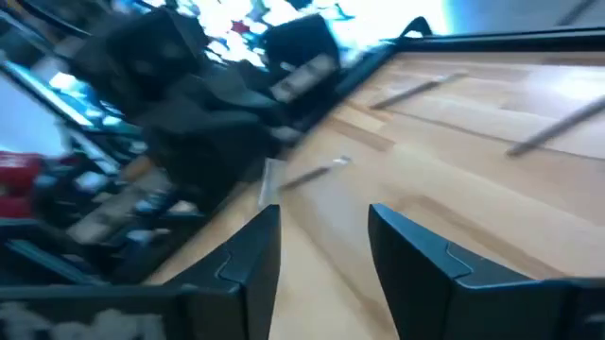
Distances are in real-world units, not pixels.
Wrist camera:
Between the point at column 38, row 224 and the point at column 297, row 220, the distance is 40 centimetres.
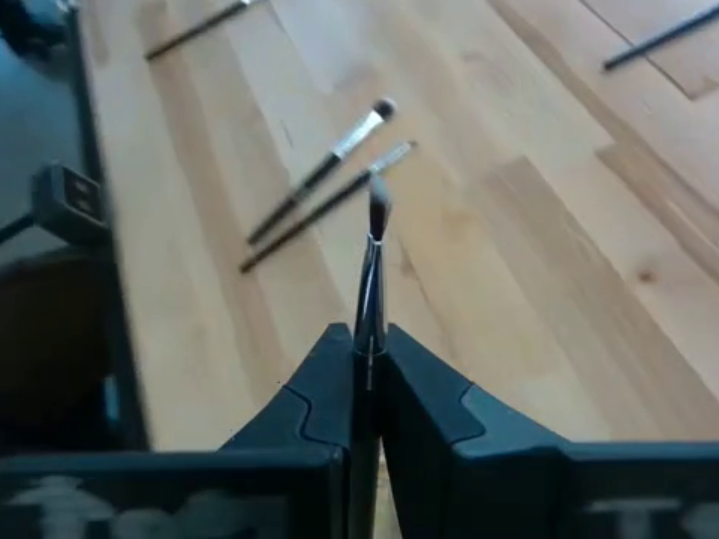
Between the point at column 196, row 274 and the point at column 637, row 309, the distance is 26 centimetres.
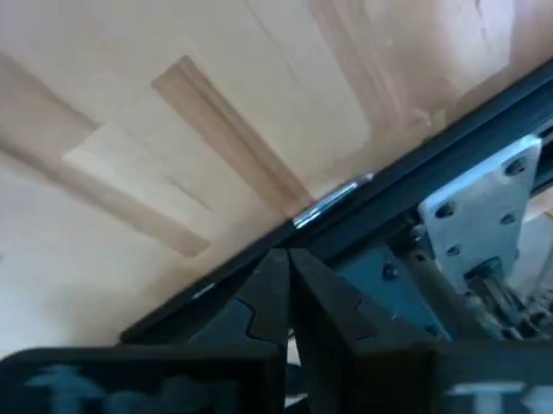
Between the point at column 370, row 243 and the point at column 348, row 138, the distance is 4 centimetres.
